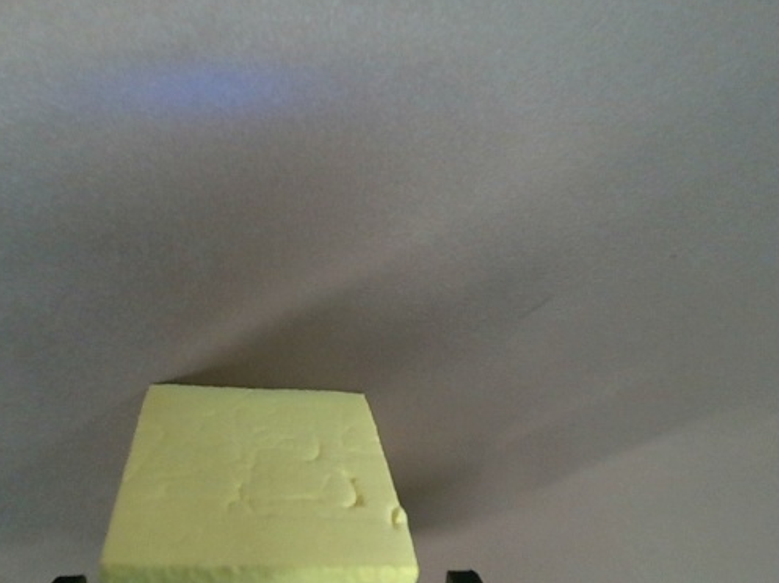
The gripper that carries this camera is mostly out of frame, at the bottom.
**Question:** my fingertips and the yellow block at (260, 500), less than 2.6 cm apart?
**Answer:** No

